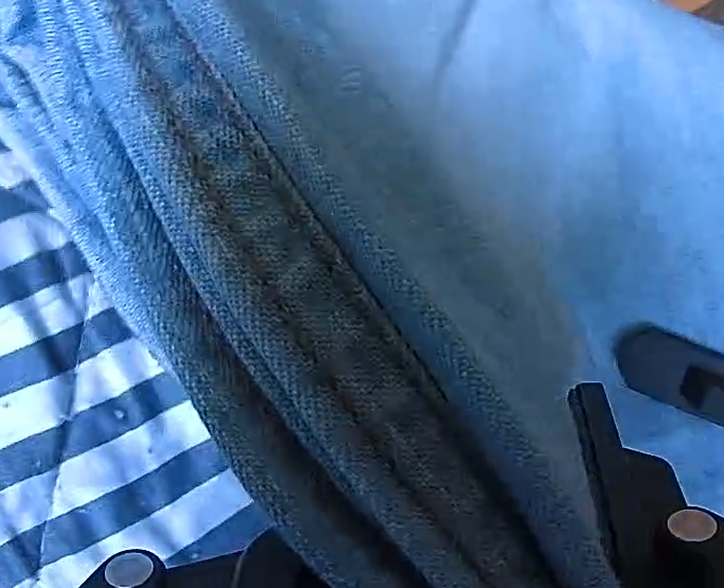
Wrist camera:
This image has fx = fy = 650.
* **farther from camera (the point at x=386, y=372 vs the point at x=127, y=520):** the point at x=127, y=520
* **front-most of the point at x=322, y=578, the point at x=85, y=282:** the point at x=322, y=578
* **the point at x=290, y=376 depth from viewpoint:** 7.5cm
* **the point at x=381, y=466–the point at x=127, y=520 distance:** 11.2cm
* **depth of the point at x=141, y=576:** 8.0cm
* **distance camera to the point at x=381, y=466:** 7.5cm
